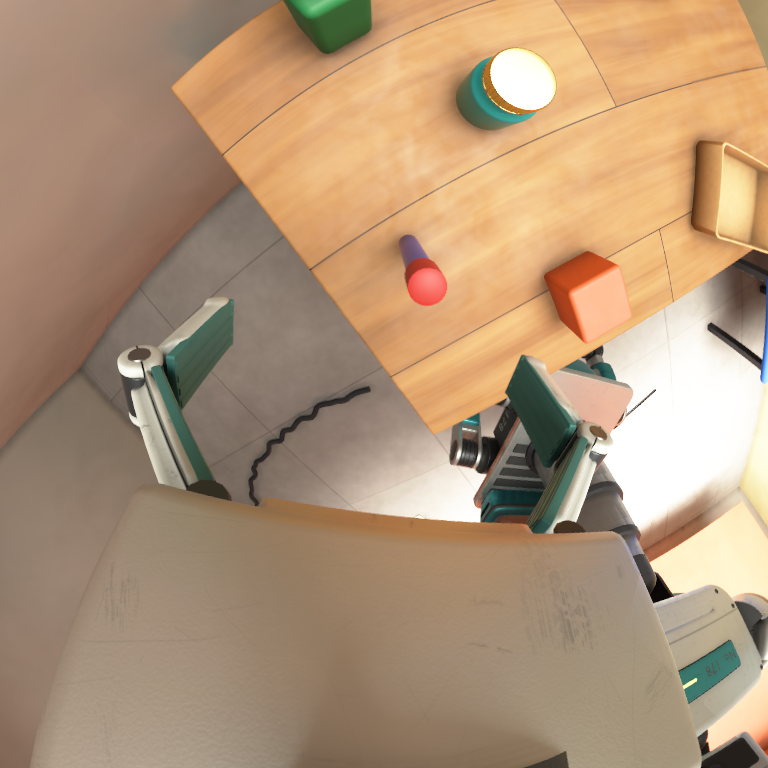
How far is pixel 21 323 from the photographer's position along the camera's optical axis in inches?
16.84

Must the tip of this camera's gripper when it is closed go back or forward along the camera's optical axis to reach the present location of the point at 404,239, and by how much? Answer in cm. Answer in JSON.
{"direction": "forward", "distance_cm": 11.1}

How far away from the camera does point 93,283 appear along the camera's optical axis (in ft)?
2.160

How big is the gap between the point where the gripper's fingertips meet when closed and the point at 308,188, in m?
0.193

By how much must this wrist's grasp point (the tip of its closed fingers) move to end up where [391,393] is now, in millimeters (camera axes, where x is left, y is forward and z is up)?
(-32, 1245, -56)

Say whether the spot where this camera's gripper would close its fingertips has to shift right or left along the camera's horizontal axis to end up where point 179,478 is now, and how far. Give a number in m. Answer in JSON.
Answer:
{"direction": "left", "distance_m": 0.047}

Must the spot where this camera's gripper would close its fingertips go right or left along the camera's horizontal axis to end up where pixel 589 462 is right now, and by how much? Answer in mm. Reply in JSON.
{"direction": "right", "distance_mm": 81}

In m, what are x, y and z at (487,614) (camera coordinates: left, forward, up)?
(-0.015, 0.042, -0.033)

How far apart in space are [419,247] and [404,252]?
1.2 cm

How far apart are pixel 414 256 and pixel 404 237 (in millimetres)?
82

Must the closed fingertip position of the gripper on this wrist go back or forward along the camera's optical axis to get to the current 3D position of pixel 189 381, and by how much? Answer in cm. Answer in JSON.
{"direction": "back", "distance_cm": 5.0}

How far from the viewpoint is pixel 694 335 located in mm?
1269

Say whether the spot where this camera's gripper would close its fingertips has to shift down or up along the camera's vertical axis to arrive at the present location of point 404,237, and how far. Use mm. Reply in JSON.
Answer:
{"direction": "up", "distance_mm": 108}

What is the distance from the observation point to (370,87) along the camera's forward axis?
0.225 meters

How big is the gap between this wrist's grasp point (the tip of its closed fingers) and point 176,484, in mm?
116

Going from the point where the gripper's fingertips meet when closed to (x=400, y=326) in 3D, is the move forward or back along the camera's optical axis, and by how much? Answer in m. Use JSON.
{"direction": "forward", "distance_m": 0.176}

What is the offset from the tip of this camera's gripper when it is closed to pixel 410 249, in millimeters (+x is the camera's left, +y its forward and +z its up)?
(-22, 71, 78)

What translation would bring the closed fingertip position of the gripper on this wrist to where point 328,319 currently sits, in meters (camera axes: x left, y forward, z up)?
(0.194, 1.070, 0.211)

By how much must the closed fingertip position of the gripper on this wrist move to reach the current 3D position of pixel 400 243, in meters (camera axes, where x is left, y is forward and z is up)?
(-0.017, 0.115, 0.101)
